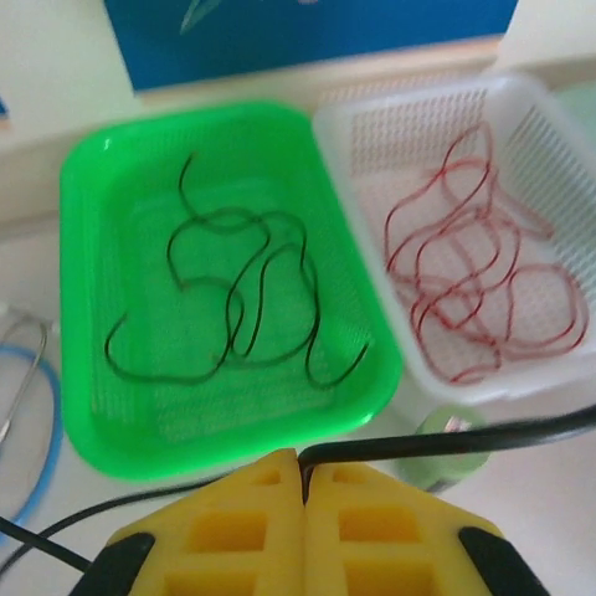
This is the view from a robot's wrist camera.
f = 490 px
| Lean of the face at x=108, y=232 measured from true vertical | 10 deg |
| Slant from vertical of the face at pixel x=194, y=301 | 89 deg |
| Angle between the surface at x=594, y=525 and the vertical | 90 deg |
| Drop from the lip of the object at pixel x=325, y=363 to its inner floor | 93 mm |
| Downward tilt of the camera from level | 60 deg |
